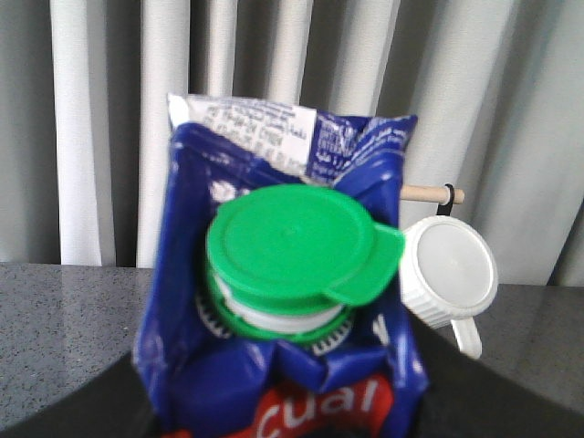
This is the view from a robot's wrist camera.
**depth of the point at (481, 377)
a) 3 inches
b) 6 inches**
a

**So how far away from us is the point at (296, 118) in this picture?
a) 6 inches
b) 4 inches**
b

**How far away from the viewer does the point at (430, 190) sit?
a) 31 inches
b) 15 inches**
b

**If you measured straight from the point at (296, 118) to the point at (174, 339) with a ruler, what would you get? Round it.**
2 inches.

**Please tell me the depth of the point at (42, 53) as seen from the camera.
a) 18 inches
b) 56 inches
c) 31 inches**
a

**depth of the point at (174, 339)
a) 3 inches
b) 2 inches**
a

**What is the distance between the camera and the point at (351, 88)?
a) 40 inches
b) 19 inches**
b

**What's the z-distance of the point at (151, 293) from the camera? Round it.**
3 inches.

